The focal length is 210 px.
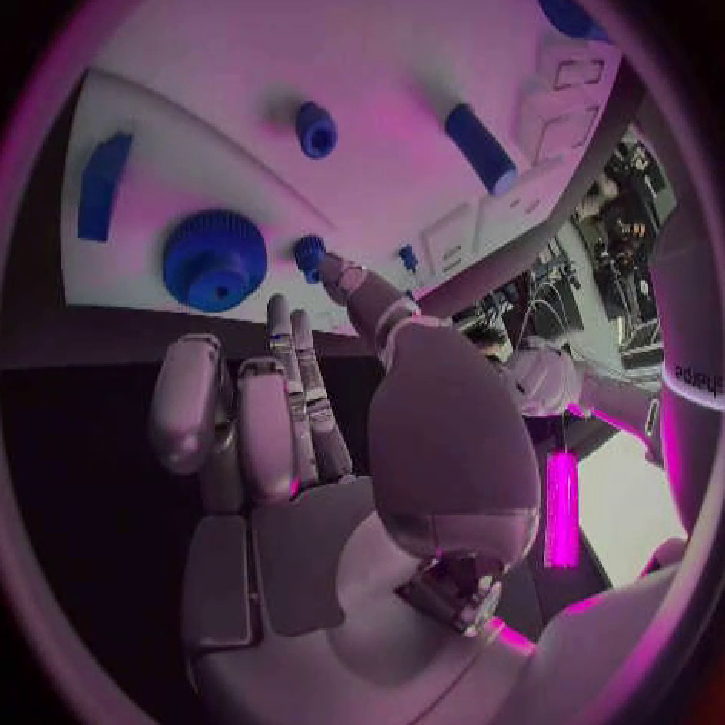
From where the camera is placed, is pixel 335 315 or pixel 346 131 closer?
pixel 346 131

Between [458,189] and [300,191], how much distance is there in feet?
0.409

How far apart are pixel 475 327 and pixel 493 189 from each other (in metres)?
1.723

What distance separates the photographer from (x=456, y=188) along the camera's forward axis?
0.433 feet

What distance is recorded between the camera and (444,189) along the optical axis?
13.0cm

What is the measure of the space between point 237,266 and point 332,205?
0.204ft

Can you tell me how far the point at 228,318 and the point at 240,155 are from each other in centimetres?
12.5

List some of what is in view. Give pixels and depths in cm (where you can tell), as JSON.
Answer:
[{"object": "blue wedge", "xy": [103, 188]}, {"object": "blue gear", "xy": [214, 261], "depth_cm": 8.1}, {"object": "small blue stud", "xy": [307, 252], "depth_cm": 12.1}]

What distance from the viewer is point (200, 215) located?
0.072m

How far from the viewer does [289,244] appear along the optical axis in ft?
0.406

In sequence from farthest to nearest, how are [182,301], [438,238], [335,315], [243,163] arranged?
1. [335,315]
2. [438,238]
3. [182,301]
4. [243,163]

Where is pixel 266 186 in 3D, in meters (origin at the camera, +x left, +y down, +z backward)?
(0.047, -0.070, -0.081)

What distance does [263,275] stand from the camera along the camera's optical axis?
116 millimetres

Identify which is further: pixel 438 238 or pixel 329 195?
pixel 438 238

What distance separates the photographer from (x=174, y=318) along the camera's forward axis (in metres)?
0.122

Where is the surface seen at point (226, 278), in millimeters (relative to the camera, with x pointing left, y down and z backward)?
(71, -35, -91)

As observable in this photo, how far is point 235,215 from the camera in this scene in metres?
0.083

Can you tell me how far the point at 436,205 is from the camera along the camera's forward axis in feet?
0.474
